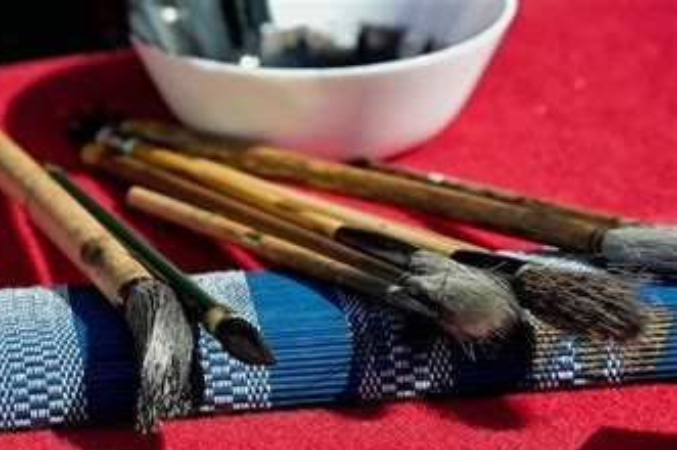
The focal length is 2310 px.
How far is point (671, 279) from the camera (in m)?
0.827
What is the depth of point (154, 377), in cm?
77.7
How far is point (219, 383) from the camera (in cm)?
80.9
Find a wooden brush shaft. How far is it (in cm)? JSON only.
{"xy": [375, 187], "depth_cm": 94.2}
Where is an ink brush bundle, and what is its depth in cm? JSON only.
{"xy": [105, 273], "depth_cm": 83.4}
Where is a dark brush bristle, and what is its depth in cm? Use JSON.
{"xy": [160, 352], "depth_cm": 77.8}
